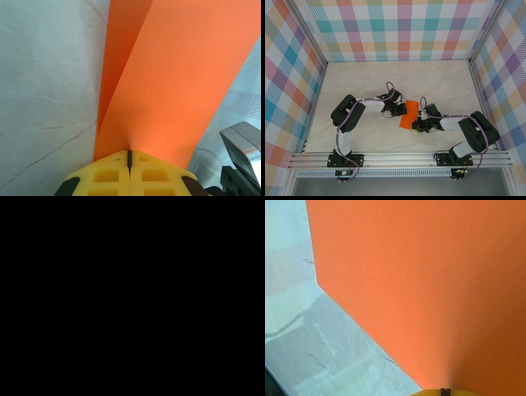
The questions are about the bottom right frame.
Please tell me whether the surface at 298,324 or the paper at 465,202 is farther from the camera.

The surface at 298,324

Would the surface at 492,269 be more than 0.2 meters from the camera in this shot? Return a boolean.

False

